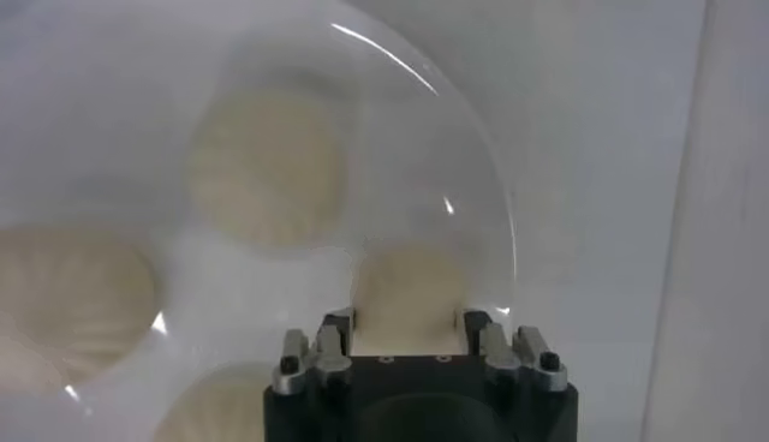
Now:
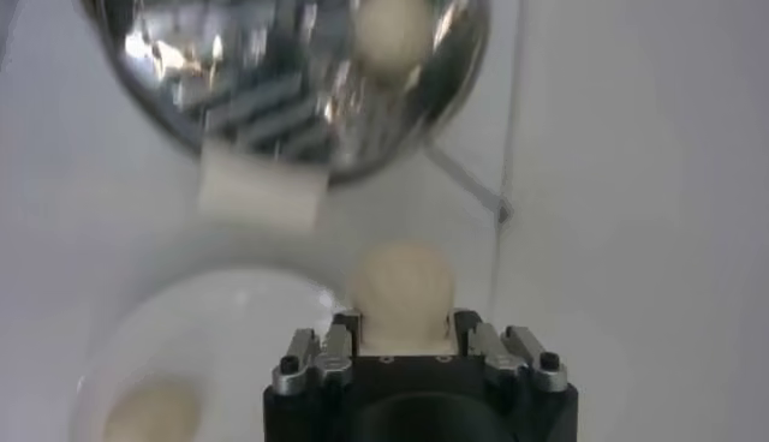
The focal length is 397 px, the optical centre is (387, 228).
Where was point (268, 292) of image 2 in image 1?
[283, 34]
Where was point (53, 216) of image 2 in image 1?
out of view
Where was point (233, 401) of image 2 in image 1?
[233, 262]
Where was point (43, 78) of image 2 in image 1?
out of view
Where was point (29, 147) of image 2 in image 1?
out of view
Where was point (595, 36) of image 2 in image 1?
out of view
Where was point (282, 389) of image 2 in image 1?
on the gripper
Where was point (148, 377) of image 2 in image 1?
[48, 206]
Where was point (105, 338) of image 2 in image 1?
out of view
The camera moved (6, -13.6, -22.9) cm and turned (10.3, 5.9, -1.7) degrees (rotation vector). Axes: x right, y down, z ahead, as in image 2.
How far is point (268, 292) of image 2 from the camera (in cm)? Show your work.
Match in image 1: (283, 34)
Lens distortion: small
Corrected for the turn = (283, 34) rotated by (-10.3, -5.9, 1.7) degrees = (251, 108)
Disparity in y = 108 - 292 = -184 px
Pixels from centre = 108 - 228 = -120 px
Depth = (focal length * move down - pixels from centre * move ahead) / disparity = (397 * (-13.6) - (-120) * (-22.9)) / (-184) = (-5399.2 - 2748) / (-184) = -8147.2 / (-184) = 44.3 cm
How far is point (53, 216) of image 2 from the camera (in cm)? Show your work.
Match in image 1: out of view, so can't triangulate
Depth by eye ≈ 38.7 cm
